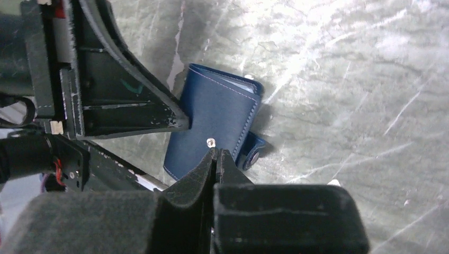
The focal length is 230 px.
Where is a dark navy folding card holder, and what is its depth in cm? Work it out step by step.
Position in the image: (222, 95)
Endpoints: (190, 123), (264, 142)
Size in pixels = √((264 - 190)² + (142 - 123)²) = 76 px
Physical size ≈ 6.5 cm
Distance = focal length × physical size / size in pixels = 230 × 6.5 / 76 = 19.7 cm
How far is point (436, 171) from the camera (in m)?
0.14
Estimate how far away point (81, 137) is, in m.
0.16
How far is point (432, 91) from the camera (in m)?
0.14
